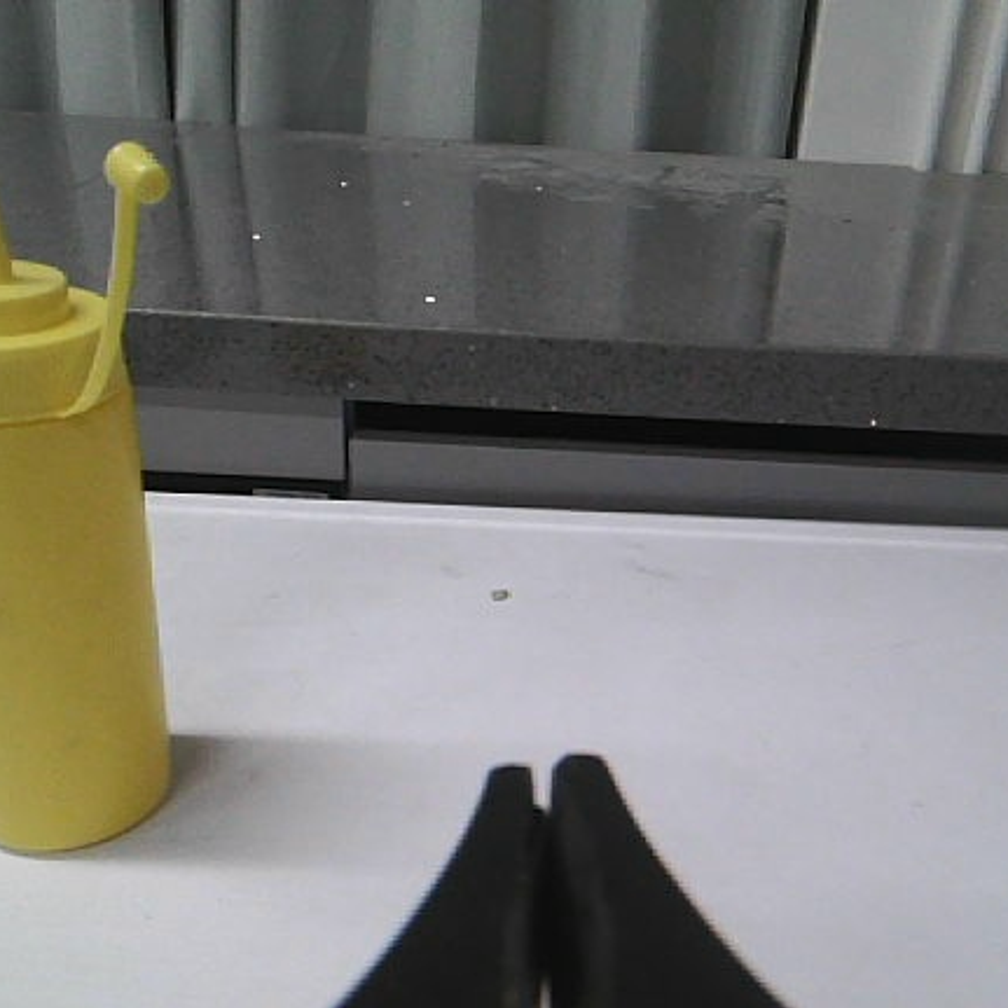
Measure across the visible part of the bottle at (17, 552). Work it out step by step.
Real size ~ 17.5 cm
Opposite edges: (17, 261), (19, 850)
Apparent size = sqrt((19 - 17)**2 + (850 - 261)**2) = 589 px
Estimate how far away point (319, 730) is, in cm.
42.1
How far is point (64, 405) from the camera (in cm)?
30.1
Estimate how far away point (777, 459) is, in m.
0.599
